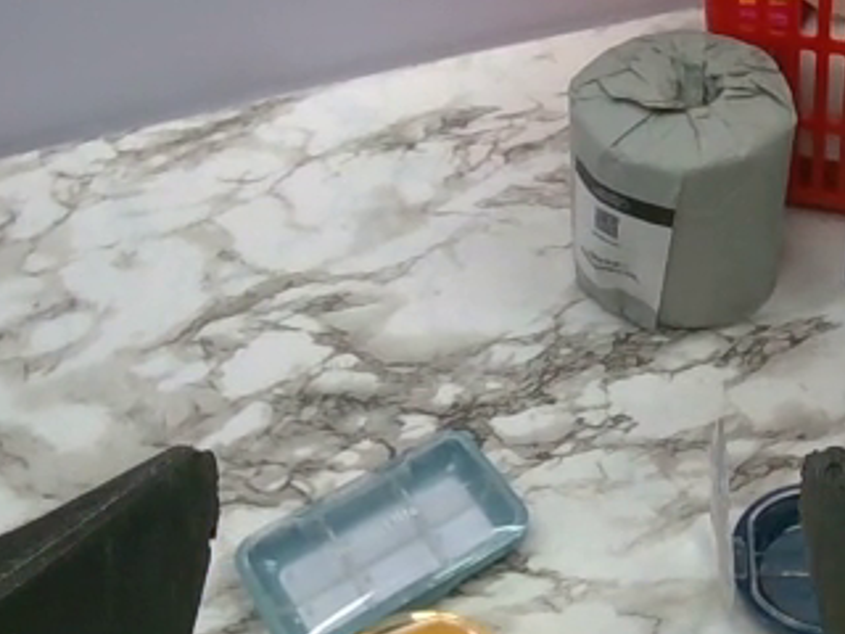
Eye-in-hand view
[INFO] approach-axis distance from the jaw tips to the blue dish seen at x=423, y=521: 15.0 centimetres
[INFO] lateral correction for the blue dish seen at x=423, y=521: Left
